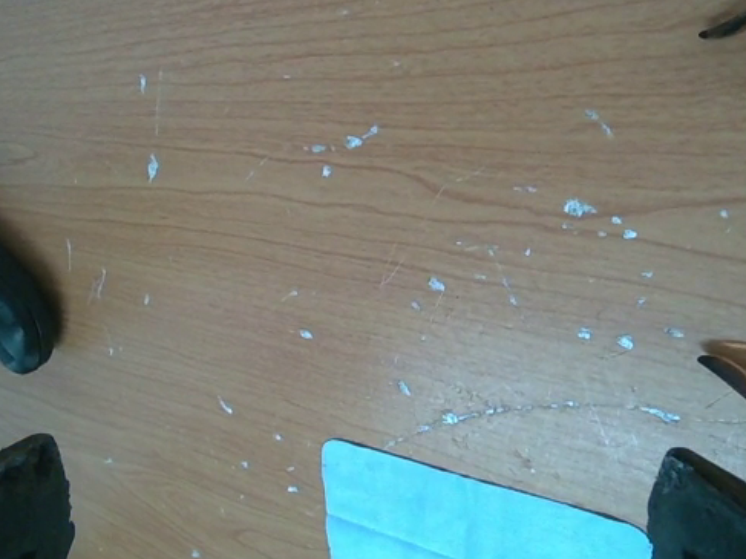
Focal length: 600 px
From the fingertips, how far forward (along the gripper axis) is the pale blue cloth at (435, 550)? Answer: 9.3 centimeters
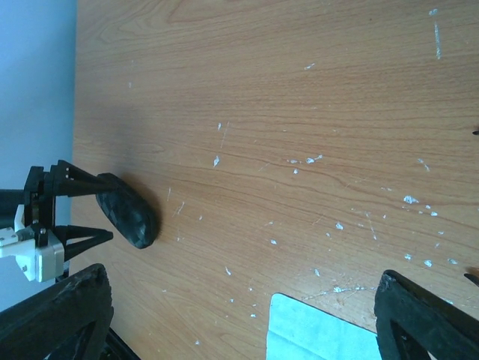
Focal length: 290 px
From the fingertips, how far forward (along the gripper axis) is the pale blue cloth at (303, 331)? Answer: 9.8 centimeters
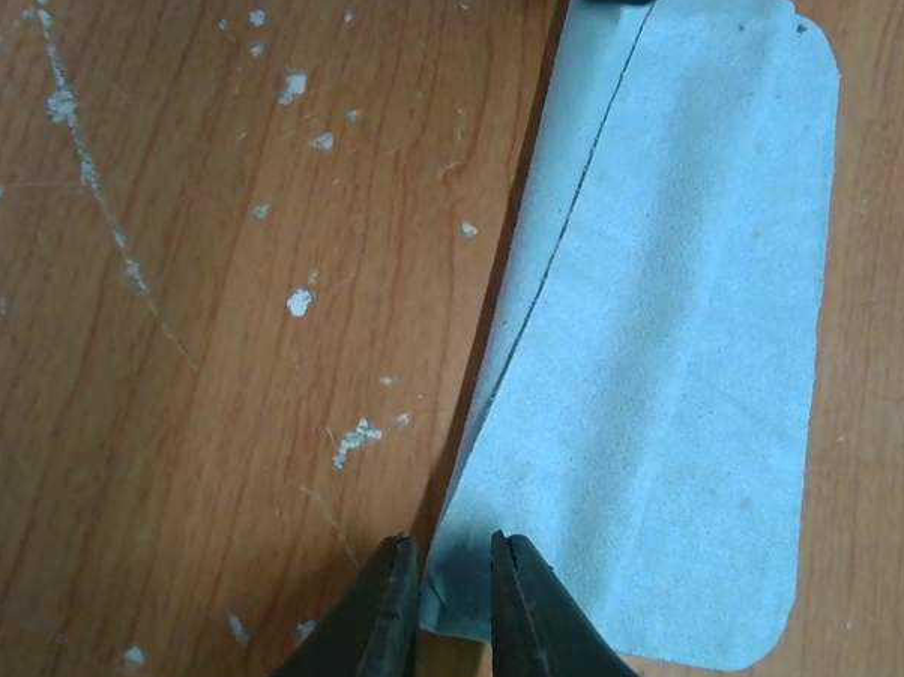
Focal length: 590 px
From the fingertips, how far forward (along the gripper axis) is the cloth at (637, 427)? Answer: 2.0 centimeters
